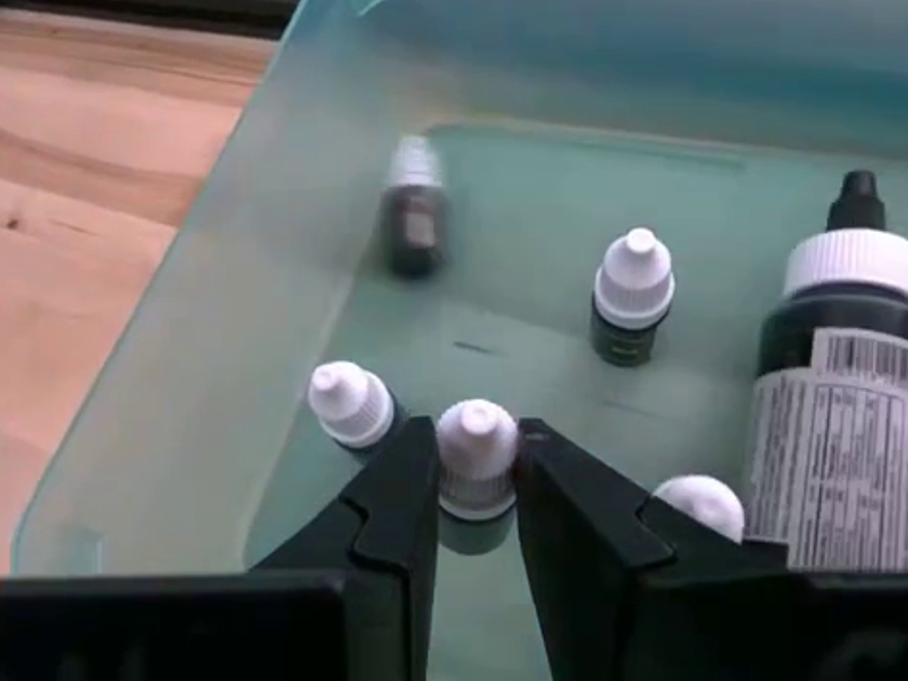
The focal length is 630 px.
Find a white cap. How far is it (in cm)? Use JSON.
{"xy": [635, 282], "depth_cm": 13.6}
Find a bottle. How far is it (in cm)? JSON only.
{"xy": [841, 498], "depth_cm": 11.5}
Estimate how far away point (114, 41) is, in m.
0.286
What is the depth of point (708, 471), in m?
0.154
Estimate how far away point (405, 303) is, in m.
0.194
